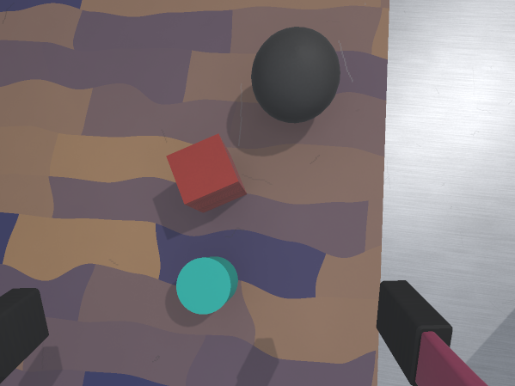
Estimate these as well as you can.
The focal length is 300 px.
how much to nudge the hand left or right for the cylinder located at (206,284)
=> 0.01 meters left
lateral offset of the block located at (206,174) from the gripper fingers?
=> 0.01 meters left
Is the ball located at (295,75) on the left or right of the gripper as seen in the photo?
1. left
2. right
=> 2
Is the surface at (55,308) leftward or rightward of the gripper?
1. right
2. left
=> 2
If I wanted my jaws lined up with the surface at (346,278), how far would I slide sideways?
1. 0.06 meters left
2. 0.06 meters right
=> 2
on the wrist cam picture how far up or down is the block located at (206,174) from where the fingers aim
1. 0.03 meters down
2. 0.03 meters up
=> 2
